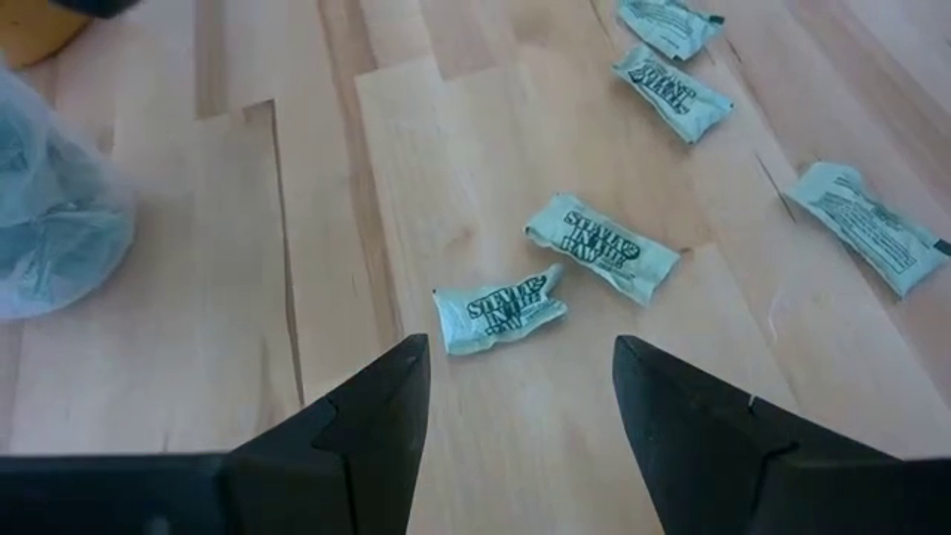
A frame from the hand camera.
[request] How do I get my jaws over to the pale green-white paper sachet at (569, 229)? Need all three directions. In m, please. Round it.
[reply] Travel 0.03 meters right, 0.01 meters up and 0.09 meters forward.
